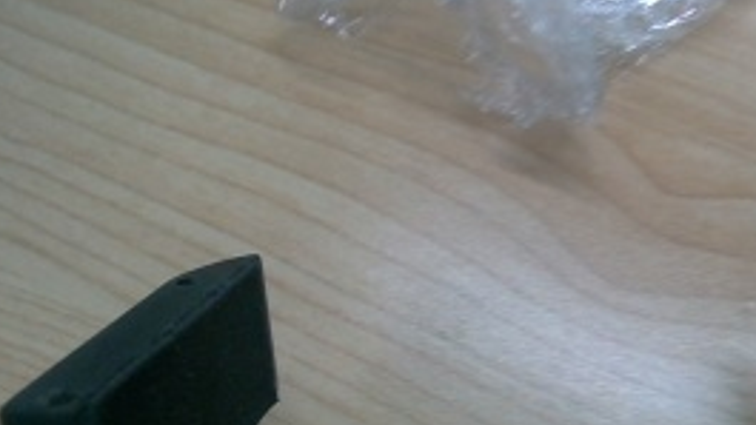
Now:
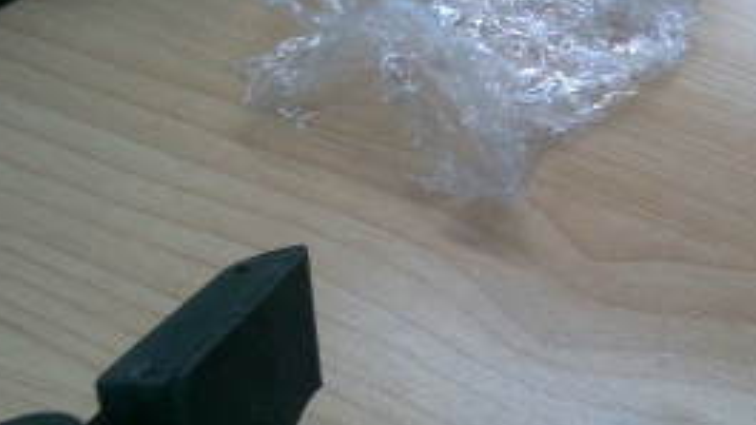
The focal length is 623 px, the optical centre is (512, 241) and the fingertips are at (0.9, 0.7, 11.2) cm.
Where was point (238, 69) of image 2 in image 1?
out of view
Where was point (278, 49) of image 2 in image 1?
out of view
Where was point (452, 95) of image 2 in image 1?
[516, 1]
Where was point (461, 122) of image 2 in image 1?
[525, 33]
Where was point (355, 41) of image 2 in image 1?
out of view
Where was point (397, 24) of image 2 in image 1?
out of view
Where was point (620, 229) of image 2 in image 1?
[700, 162]
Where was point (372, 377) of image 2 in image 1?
[421, 317]
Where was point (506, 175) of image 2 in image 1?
[576, 95]
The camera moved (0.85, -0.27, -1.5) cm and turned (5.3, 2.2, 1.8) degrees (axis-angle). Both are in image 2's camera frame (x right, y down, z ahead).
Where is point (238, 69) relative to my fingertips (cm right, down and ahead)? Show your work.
Same point in image 1: out of view, so can't triangulate
Depth: about 17.8 cm
Right of the camera = (x - centre x) * depth / focal length = (238 - 512) * 17.8 / 623 = -7.8 cm
Down from the camera = (y - centre y) * depth / focal length = (69 - 241) * 17.8 / 623 = -4.9 cm
Offset = (right, down, depth) - fingertips = (-7.8, -4.9, 17.8) - (0.9, 0.7, 11.2) = (-8.7, -5.6, 6.6) cm
Would closing now pinch that exact spot? no
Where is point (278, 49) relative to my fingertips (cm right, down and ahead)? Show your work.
Same point in image 1: out of view, so can't triangulate
Depth: about 16.8 cm
Right of the camera = (x - centre x) * depth / focal length = (278 - 512) * 16.8 / 623 = -6.3 cm
Down from the camera = (y - centre y) * depth / focal length = (49 - 241) * 16.8 / 623 = -5.2 cm
Offset = (right, down, depth) - fingertips = (-6.3, -5.2, 16.8) - (0.9, 0.7, 11.2) = (-7.2, -5.9, 5.6) cm
Would closing now pinch that exact spot? no
